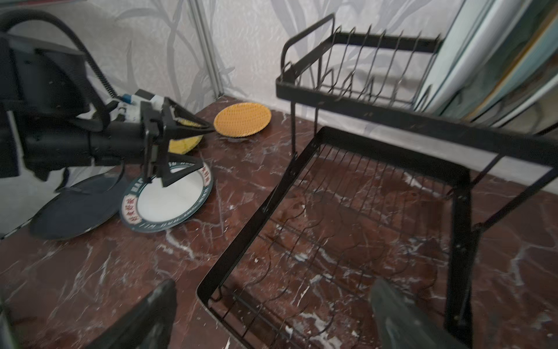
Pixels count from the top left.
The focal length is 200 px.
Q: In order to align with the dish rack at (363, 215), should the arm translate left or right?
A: Relative to my fingers, the dish rack at (363, 215) is on my right.
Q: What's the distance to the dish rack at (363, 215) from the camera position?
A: The z-distance from the camera to the dish rack at (363, 215) is 386 millimetres.
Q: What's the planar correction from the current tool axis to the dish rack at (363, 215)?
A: To center the dish rack at (363, 215) on the tool axis, the gripper moves 176 millimetres to the right and 150 millimetres down.
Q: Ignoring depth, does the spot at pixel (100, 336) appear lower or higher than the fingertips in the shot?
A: The spot at pixel (100, 336) is lower in the shot.
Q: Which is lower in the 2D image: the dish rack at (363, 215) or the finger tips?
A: In the 2D image, the finger tips appear lower than the dish rack at (363, 215).
